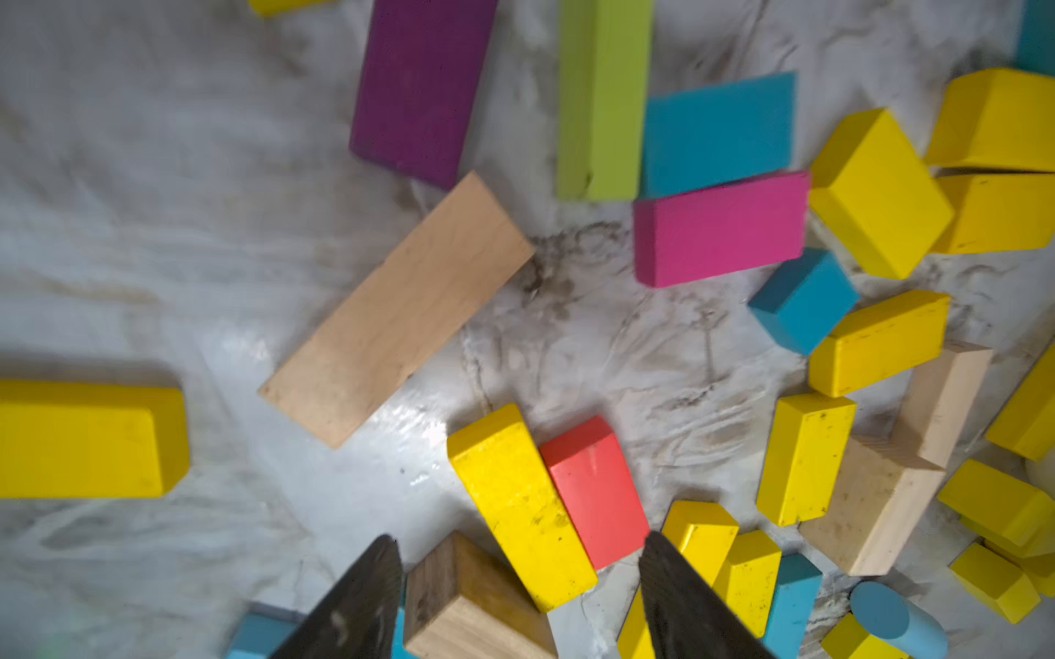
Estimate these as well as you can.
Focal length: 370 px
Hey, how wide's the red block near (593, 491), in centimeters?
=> 2.9 centimeters.
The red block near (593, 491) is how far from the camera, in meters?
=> 0.150 meters.
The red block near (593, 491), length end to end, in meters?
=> 0.061 meters.
